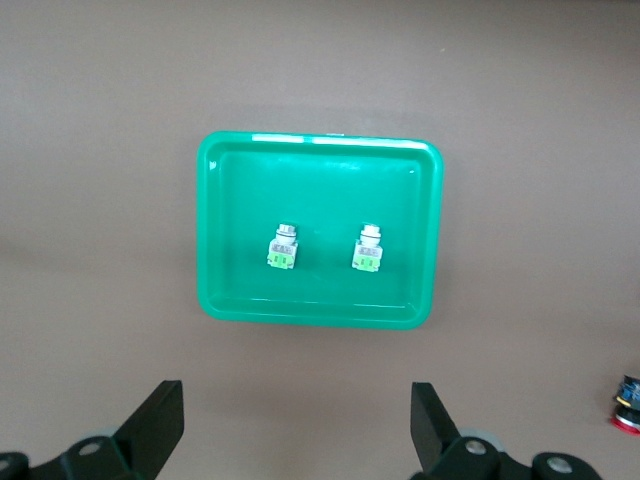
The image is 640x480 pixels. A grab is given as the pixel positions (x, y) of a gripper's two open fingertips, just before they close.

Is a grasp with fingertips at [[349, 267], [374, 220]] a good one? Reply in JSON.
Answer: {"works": true}

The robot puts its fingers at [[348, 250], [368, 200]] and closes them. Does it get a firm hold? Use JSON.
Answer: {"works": false, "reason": "finger_hits_object"}

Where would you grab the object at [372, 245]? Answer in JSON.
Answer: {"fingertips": [[347, 242], [386, 249]]}

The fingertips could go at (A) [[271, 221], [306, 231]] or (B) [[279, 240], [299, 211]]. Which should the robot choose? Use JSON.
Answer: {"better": "A", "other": "finger_hits_object"}

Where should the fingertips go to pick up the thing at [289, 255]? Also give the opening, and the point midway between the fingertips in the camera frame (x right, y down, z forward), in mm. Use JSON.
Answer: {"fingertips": [[265, 240], [304, 247]], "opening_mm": 57, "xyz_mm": [-55, 0, 557]}

